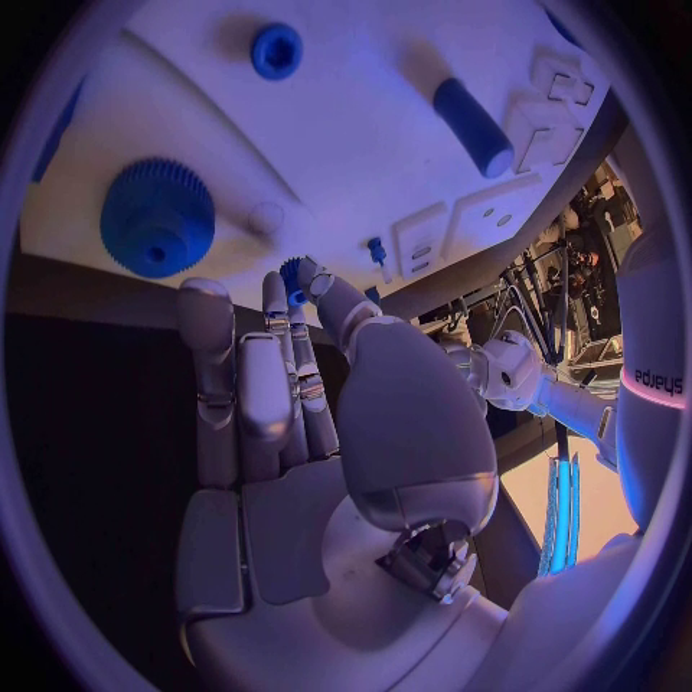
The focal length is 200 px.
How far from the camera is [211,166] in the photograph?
6.2 cm

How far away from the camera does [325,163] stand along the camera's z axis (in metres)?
0.078

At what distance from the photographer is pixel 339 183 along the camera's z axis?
0.307ft

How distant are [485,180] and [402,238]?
3.55 inches

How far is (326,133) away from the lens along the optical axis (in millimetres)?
64

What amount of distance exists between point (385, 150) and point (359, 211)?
0.052 meters

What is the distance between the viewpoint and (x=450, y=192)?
131 mm

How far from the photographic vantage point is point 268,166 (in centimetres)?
7.6

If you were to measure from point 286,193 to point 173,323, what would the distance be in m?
0.175

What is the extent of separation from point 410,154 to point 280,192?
0.073 m

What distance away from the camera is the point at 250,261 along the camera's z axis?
0.444ft

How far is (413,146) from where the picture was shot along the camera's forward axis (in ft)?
0.250

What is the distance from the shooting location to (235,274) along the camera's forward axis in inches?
5.56

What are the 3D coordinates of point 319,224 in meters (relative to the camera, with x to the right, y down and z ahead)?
(-0.015, -0.070, 0.128)

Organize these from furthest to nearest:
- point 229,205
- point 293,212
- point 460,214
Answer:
point 460,214
point 293,212
point 229,205

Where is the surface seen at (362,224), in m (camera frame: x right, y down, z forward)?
(0.018, -0.078, 0.144)

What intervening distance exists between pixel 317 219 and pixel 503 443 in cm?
326.3

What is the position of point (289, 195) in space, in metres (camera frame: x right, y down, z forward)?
(-0.030, -0.070, 0.097)

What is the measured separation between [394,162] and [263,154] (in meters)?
0.067

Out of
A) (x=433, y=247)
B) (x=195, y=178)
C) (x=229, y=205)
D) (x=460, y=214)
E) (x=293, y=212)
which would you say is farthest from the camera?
(x=433, y=247)

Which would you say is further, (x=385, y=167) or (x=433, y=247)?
(x=433, y=247)

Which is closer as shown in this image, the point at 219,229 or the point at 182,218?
the point at 182,218

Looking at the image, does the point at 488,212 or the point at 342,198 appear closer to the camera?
the point at 342,198
